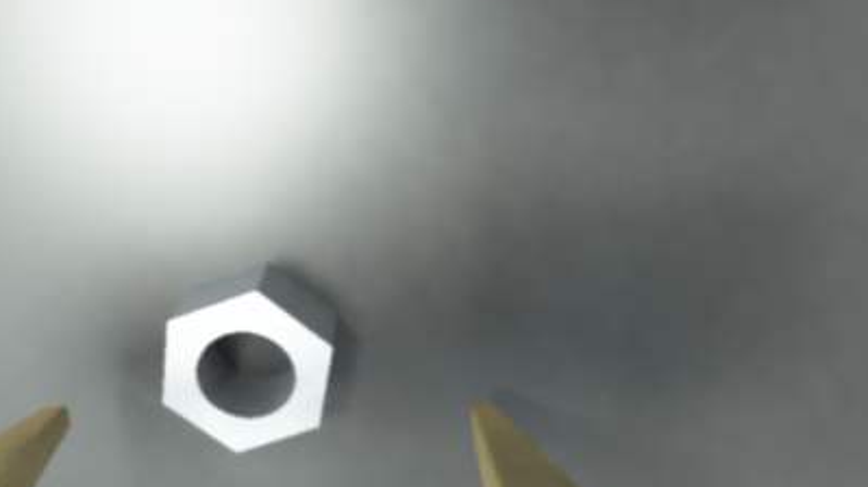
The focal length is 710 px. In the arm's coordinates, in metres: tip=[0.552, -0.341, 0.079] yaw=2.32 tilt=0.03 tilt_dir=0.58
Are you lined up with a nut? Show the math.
Nut: at (233, 392)
Where the gripper would land: (282, 365)
Gap right in the picture ~ -0.010 m
Gap up in the picture ~ -0.002 m
Picture right, in the arm's axes = (cos(yaw), sin(yaw)) = (cos(2.32), sin(2.32)) = (-0.681, 0.732)
Picture up, in the arm's axes = (-sin(yaw), cos(yaw)) = (-0.732, -0.681)
Move = gap right * picture right + gap up * picture up = -0.010 * (-0.681, 0.732) + (-0.002) * (-0.732, -0.681) = (0.008, -0.006) m
Target = tip + move = (0.552, -0.341) + (0.008, -0.006) = (0.560, -0.347) m
Length of the move = sqrt(0.008**2 + (-0.006)**2) = 0.010 m
Lined up (within 0.02 m)? 0.010 < 0.02, so yes
